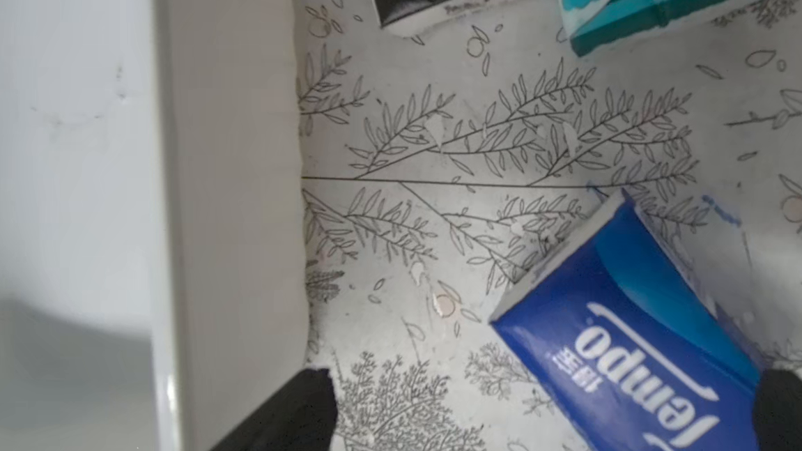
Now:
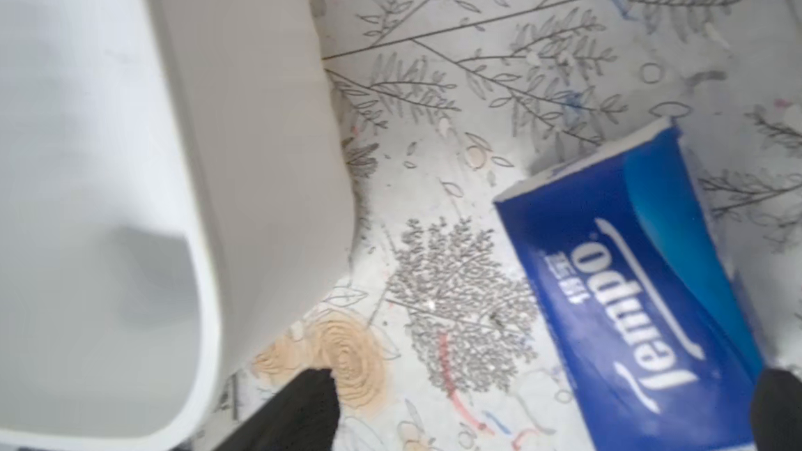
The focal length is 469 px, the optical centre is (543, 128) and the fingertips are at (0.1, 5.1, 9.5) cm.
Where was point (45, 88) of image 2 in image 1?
out of view
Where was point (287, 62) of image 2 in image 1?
[269, 163]
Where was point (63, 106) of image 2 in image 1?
out of view
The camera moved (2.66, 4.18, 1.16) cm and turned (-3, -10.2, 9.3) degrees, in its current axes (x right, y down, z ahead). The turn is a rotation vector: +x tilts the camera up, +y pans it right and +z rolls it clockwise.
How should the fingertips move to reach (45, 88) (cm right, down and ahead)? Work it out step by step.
In image 1: out of view, so can't triangulate
Estimated depth ~ 20.3 cm
Right of the camera ~ -21.7 cm
Down from the camera ~ -1.6 cm
From the fingertips = (right, down, depth) - fingertips = (-21.7, -1.6, 20.3) - (0.1, 5.1, 9.5) = (-21.8, -6.7, 10.8) cm
Would closing now pinch that exact spot? no
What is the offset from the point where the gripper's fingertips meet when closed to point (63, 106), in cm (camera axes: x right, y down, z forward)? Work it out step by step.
In image 1: out of view, so can't triangulate
Estimated depth ~ 20.6 cm
Right of the camera = (x - centre x) * depth / focal length = (63 - 543) * 20.6 / 469 = -21.1 cm
Down from the camera = (y - centre y) * depth / focal length = (106 - 128) * 20.6 / 469 = -1.0 cm
From the fingertips = (right, down, depth) - fingertips = (-21.1, -1.0, 20.6) - (0.1, 5.1, 9.5) = (-21.2, -6.1, 11.1) cm
Would closing now pinch that exact spot? no
